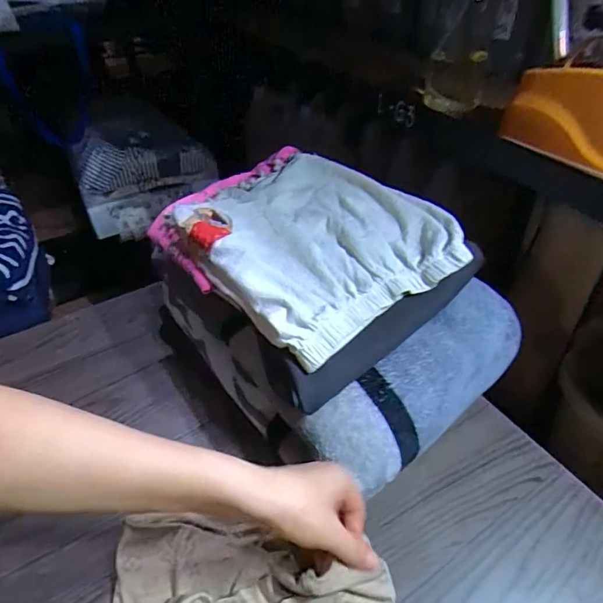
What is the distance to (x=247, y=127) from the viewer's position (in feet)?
3.979

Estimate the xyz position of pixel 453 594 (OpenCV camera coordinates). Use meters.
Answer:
(0.139, 0.268, 0.418)

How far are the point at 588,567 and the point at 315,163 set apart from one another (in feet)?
1.792

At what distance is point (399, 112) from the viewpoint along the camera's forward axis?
0.596 m

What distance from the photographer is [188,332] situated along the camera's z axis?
64.0 centimetres

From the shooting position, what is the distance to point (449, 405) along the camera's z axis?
1.564ft

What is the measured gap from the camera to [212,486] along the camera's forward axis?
0.332m

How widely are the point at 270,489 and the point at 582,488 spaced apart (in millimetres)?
355

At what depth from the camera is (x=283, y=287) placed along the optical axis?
0.445 metres

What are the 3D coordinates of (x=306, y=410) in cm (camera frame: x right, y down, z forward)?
(0.5, 10.2, 42.9)

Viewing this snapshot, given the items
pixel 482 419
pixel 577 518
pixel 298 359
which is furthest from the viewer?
pixel 482 419

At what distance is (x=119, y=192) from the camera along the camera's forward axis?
1.163m

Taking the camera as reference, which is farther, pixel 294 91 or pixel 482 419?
pixel 294 91

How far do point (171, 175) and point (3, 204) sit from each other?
40.0 cm

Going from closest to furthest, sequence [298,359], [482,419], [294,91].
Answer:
[298,359] → [482,419] → [294,91]

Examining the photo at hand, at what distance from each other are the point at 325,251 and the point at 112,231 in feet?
2.860

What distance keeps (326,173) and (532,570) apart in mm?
497

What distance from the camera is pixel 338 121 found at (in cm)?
107.6

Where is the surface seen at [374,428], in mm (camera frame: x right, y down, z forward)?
(70, 121, 434)

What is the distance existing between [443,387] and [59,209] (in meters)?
1.383

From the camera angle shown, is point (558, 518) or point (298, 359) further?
point (558, 518)

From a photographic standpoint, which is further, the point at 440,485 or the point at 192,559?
the point at 440,485

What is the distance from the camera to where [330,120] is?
1083mm
